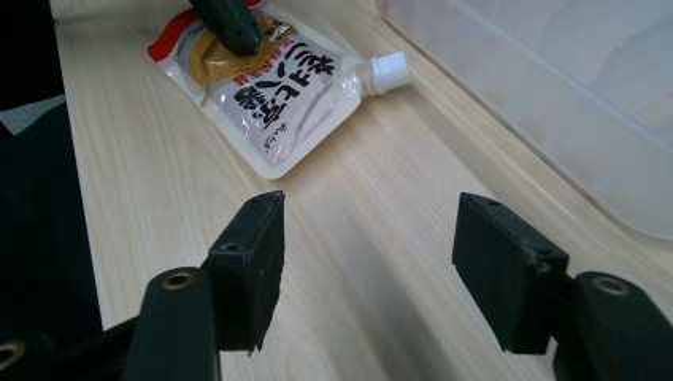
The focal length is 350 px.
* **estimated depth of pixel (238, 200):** 0.18 meters
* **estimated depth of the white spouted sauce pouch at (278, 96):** 0.19 meters
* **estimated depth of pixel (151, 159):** 0.20 meters
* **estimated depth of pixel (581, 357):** 0.06 meters
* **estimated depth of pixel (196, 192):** 0.19 meters
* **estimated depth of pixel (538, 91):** 0.14 meters
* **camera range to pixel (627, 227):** 0.14 meters
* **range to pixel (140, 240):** 0.18 meters
